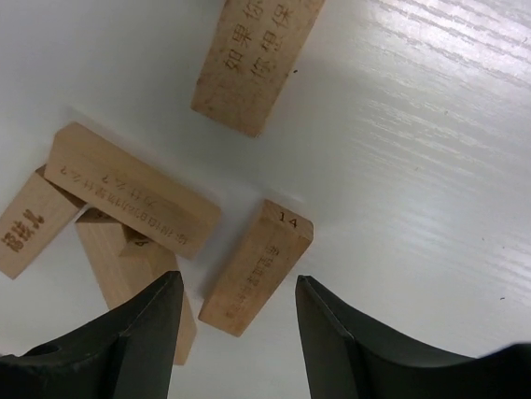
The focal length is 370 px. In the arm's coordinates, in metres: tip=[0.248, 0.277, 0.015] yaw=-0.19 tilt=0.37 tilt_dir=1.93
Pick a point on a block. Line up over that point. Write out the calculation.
Block: at (278, 237)
Going straight down, the gripper lands at: (244, 257)
Gap right in the picture ≈ 0.014 m
Gap up in the picture ≈ 0.012 m
Picture right, in the arm's axes = (cos(yaw), sin(yaw)) = (cos(-0.19), sin(-0.19)) = (0.982, -0.189)
Picture up, in the arm's axes = (-sin(yaw), cos(yaw)) = (0.189, 0.982)
Move = gap right × picture right + gap up × picture up = 0.014 × (0.982, -0.189) + 0.012 × (0.189, 0.982) = (0.016, 0.009) m
Target = tip + move = (0.248, 0.277) + (0.016, 0.009) = (0.264, 0.286) m
Distance to move = √(0.016² + 0.009²) = 0.018 m
Lined up before moving (within 0.02 m)? 0.018 < 0.02, so yes
